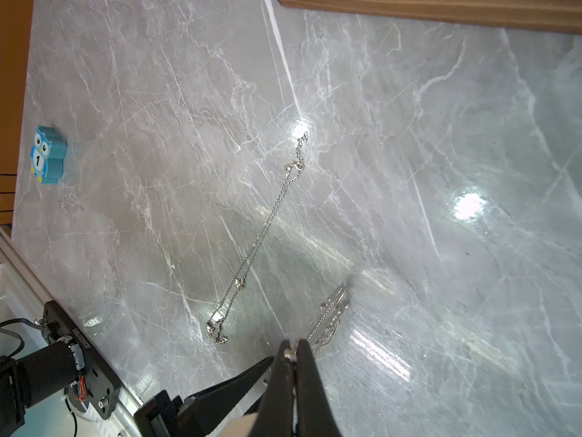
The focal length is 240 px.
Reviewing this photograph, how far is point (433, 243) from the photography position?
0.566ft

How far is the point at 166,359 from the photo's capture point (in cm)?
31.2

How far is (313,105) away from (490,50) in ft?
0.390

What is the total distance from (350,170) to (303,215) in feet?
0.174

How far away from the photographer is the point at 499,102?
0.490ft

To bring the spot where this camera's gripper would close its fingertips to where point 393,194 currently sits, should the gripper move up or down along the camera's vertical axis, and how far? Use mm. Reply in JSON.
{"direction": "up", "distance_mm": 65}

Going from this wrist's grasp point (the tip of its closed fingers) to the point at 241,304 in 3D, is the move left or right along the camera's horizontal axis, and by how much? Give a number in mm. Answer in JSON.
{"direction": "left", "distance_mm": 52}

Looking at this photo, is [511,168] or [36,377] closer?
[511,168]

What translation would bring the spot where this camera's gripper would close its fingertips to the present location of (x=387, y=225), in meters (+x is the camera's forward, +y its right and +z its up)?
(0.088, 0.071, 0.044)

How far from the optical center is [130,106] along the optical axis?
0.296 meters

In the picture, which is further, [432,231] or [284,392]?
[432,231]

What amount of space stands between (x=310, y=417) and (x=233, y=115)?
9.01 inches

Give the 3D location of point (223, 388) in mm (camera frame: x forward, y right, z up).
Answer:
(192, -52, -122)

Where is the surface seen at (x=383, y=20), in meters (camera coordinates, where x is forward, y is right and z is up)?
(0.172, 0.067, 0.133)

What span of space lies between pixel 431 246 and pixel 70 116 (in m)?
0.482

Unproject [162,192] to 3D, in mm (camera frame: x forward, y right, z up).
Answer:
(286, -149, 28)

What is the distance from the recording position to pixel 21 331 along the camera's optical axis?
43.1cm

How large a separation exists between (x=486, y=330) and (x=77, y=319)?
534 mm

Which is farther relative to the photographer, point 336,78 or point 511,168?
point 336,78

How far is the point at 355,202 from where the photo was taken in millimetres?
193

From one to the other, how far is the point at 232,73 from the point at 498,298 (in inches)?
10.61

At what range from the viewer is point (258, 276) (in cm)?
24.0

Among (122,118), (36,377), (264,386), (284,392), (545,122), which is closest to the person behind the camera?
(284,392)

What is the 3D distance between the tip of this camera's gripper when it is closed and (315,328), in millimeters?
131

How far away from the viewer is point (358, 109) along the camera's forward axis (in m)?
0.185

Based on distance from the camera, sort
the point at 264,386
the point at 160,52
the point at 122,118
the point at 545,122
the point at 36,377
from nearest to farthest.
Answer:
the point at 545,122 → the point at 264,386 → the point at 160,52 → the point at 122,118 → the point at 36,377

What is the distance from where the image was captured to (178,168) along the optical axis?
0.889 feet
